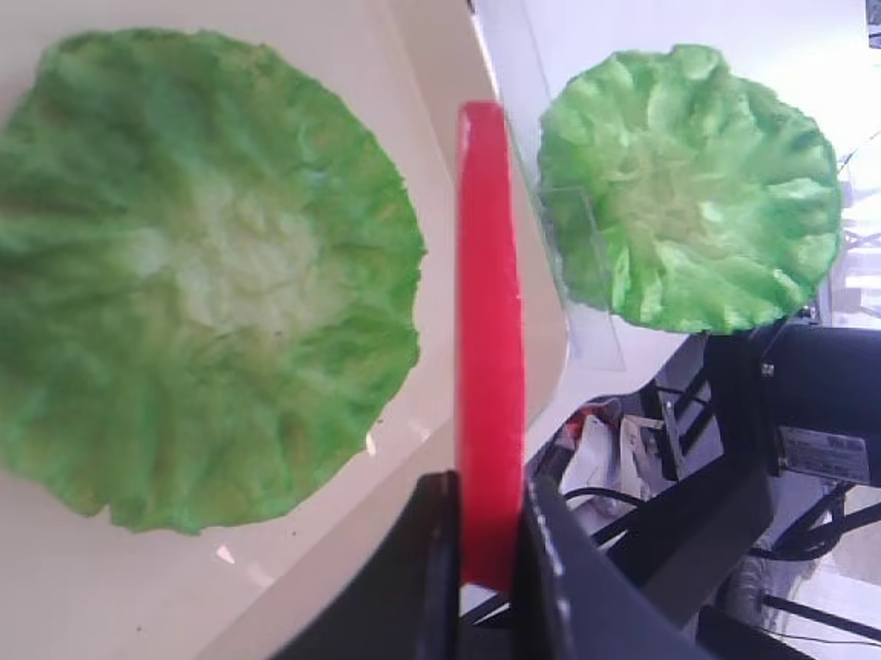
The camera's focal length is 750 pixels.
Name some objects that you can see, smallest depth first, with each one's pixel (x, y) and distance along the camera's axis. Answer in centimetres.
- clear plastic container: [526, 89]; 26.6 cm
- green lettuce leaf: [681, 193]; 28.2 cm

